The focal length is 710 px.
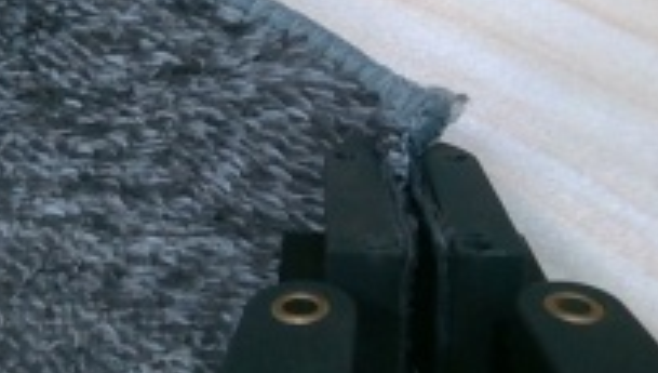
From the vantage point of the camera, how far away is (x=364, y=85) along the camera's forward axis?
4.04 inches

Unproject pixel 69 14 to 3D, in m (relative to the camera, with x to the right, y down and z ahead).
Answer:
(-0.043, -0.029, 0.115)

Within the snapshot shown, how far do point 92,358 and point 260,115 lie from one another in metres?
0.04

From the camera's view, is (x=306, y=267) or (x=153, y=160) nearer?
(x=306, y=267)

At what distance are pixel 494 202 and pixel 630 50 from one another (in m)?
0.06

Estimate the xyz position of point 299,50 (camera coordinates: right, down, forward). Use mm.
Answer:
(-4, -21, 107)

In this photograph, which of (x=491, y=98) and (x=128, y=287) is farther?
(x=491, y=98)

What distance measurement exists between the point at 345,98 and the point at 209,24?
2.6 centimetres

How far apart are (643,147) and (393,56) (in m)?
0.05

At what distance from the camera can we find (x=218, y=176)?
0.330 feet

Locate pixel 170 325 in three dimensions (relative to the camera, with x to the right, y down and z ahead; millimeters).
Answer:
(-21, 18, 94)

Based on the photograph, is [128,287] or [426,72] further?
[426,72]

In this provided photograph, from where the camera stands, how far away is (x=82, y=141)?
105 millimetres

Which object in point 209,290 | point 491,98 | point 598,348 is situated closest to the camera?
point 598,348

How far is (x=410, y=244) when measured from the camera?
8.0cm

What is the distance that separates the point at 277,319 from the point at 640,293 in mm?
68

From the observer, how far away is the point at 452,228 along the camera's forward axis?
0.08 m

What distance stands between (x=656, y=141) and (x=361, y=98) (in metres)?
0.05

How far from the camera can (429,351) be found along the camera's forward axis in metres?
0.08

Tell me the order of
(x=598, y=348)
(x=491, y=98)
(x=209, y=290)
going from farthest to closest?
(x=491, y=98) → (x=209, y=290) → (x=598, y=348)

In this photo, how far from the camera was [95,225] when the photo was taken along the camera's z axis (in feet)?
0.32

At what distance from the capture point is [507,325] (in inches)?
2.84

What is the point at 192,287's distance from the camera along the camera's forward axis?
9.6 centimetres
